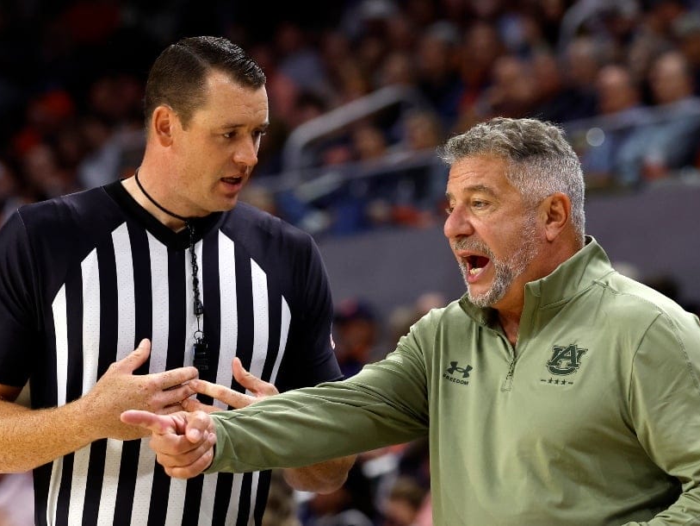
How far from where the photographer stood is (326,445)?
20.7ft

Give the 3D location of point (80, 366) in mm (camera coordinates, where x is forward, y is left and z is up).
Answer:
(6540, 685, -264)

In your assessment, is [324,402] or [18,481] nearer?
[324,402]

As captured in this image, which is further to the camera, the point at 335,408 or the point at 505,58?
the point at 505,58

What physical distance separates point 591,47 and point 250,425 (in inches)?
454

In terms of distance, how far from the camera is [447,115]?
63.9 feet

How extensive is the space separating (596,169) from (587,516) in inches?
396

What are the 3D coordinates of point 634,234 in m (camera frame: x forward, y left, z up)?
(15.90, -1.76, 0.18)

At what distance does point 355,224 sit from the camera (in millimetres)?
17688

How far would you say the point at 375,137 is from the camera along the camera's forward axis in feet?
61.8

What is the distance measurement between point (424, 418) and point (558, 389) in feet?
3.12

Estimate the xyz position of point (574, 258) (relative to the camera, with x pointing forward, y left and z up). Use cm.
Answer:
(612, -53, 1)

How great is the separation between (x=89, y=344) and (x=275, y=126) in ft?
44.1

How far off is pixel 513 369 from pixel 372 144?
503 inches

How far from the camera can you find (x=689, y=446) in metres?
5.39

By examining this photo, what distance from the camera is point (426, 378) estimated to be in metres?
6.60

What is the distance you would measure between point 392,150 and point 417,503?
673cm

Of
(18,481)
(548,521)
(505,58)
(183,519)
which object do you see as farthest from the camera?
(505,58)

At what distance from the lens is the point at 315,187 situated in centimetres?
1756

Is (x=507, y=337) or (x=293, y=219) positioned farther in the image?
(x=293, y=219)

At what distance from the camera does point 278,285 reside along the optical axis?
703 centimetres

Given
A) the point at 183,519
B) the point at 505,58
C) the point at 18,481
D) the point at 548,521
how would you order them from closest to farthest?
the point at 548,521 < the point at 183,519 < the point at 18,481 < the point at 505,58

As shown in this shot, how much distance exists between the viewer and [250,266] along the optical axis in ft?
23.1
